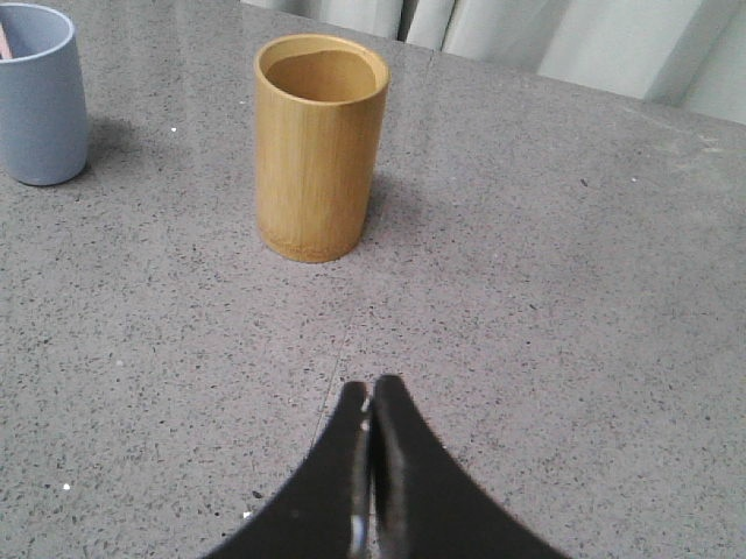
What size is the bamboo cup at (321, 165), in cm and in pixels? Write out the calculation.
Real size ~ 14.7 cm
Edges: (321, 35), (321, 261)
Apparent size = 261 - 35 = 226 px
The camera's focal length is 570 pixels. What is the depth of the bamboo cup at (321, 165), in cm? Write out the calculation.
Depth = focal length * real size / apparent size = 570 * 14.7 / 226 = 37.1 cm
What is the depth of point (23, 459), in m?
0.287
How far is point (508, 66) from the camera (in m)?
0.652
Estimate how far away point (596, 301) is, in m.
0.419
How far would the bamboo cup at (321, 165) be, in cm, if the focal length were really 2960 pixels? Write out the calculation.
Depth = focal length * real size / apparent size = 2960 * 14.7 / 226 = 192.5 cm
